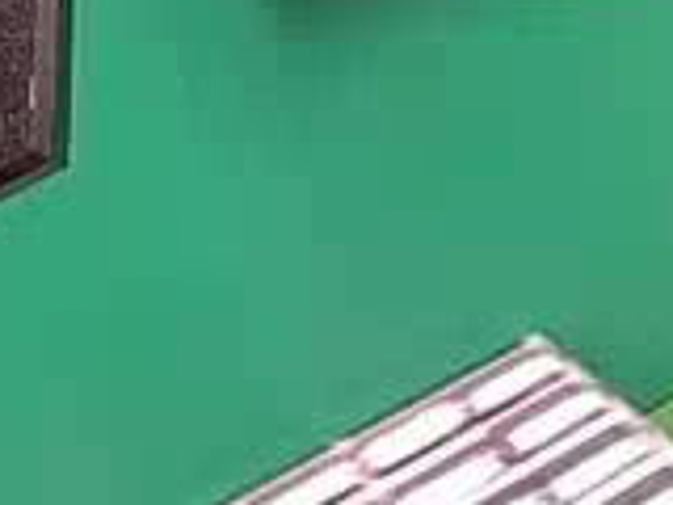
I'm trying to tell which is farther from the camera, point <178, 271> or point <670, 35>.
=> point <670, 35>
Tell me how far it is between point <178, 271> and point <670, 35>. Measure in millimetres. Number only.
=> 353
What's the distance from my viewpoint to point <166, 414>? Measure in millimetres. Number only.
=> 551
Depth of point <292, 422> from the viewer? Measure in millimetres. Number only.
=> 603
